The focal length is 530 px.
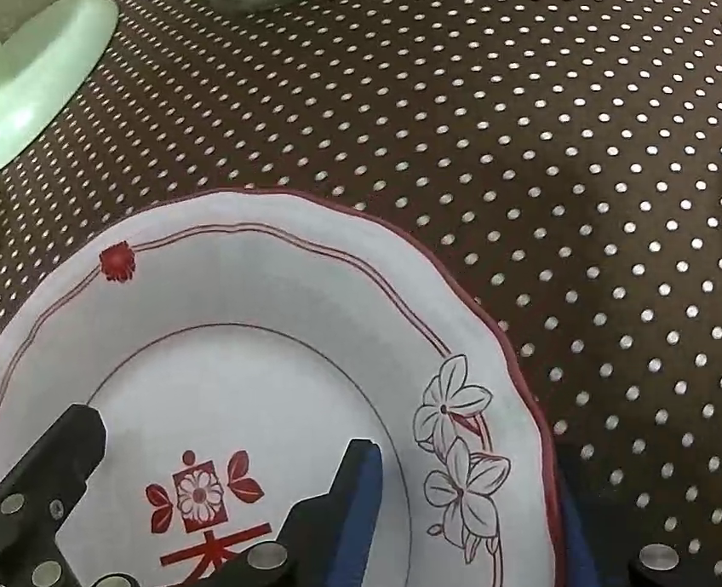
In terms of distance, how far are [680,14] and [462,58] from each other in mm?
115

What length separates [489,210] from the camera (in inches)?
7.04

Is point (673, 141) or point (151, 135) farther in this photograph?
point (151, 135)

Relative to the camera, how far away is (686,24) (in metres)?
0.19

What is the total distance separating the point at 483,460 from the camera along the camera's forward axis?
9.8 centimetres

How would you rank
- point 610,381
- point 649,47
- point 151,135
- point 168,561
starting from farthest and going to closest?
point 151,135 > point 649,47 > point 610,381 > point 168,561

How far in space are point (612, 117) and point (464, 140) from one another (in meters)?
0.06

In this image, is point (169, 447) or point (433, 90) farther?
point (433, 90)

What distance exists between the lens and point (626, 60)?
0.624 ft

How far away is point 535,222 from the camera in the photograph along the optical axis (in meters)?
0.17

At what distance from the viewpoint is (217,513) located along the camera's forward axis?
12.6cm

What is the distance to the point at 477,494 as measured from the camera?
0.10 metres

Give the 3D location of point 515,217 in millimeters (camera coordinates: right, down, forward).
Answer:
(53, -27, 176)

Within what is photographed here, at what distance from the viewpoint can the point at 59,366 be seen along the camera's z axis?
14.4cm

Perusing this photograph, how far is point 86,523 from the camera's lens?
0.13 metres

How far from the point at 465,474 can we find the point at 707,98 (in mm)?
188

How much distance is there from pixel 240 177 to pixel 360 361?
12.2 cm

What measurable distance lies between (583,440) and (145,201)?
20.5 cm

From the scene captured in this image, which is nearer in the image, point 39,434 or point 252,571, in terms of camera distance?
point 252,571

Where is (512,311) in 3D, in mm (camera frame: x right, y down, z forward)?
(48, 6, 163)

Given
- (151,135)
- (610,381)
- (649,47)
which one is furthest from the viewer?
(151,135)

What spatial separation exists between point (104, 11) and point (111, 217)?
0.643ft

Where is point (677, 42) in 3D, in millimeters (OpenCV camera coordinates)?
(138, -119, 188)
